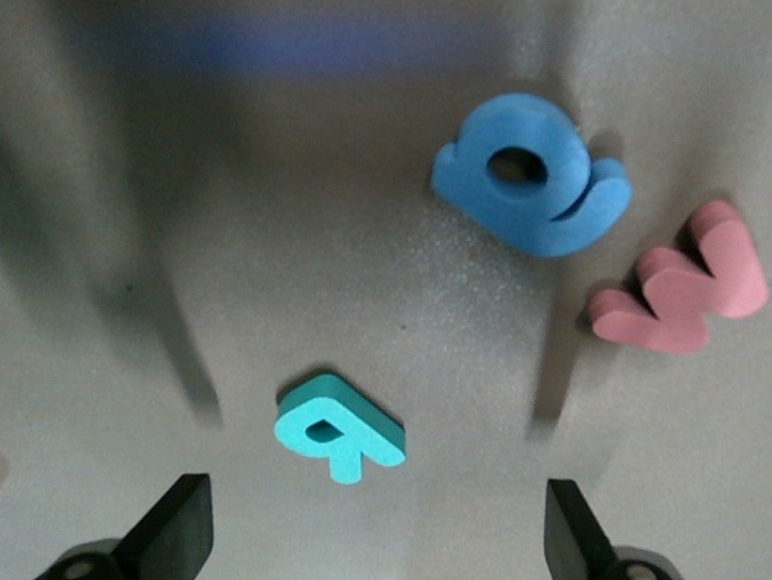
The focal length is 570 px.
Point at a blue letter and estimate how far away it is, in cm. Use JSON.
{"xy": [529, 193], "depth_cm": 10.3}
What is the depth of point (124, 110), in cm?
10.2
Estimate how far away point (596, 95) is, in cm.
9.7
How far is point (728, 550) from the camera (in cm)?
19.1
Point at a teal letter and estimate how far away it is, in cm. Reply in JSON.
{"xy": [339, 430], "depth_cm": 15.1}
